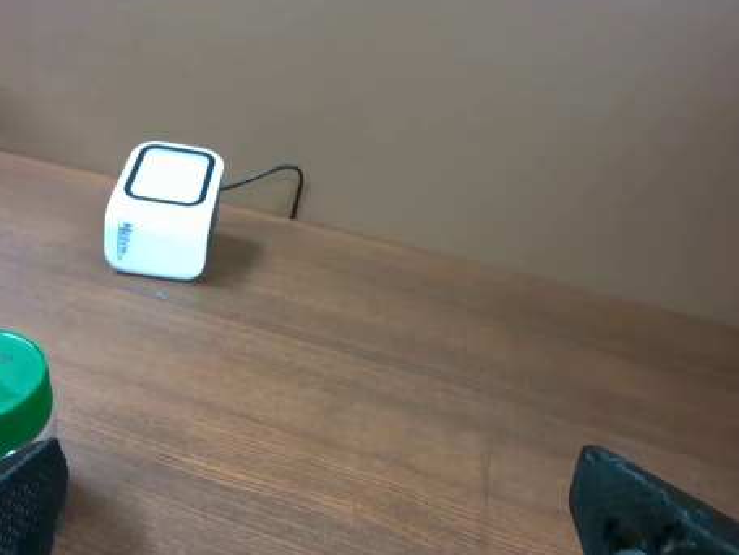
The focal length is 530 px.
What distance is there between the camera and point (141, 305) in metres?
0.413

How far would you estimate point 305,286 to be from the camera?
50.1 cm

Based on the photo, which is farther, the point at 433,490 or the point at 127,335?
the point at 127,335

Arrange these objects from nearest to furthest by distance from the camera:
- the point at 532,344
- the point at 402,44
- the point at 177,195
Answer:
1. the point at 177,195
2. the point at 532,344
3. the point at 402,44

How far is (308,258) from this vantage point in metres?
0.550

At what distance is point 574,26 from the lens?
508 mm

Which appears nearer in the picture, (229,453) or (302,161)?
(229,453)

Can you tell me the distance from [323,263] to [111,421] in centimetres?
28.6

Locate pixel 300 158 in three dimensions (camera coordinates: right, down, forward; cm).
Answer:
(-8.0, -13.7, 59.9)

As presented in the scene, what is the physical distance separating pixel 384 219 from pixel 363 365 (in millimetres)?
252

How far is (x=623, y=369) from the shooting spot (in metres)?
0.494

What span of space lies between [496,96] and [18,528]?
0.549 meters

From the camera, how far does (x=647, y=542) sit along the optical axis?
0.078 meters

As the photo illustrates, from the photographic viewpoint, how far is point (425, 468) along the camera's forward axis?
33.5cm

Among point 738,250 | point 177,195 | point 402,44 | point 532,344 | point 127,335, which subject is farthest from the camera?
point 738,250

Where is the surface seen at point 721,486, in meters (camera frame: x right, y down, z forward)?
(0.243, 0.144, 0.386)

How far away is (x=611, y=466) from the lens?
0.087 metres

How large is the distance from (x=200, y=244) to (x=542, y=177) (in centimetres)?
36.3

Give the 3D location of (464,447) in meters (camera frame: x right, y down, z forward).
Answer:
(0.063, 0.113, 0.359)

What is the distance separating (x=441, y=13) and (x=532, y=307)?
1.003 feet

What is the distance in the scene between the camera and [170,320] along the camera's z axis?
0.405m

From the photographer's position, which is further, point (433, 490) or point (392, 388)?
point (392, 388)

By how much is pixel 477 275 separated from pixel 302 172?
0.759ft
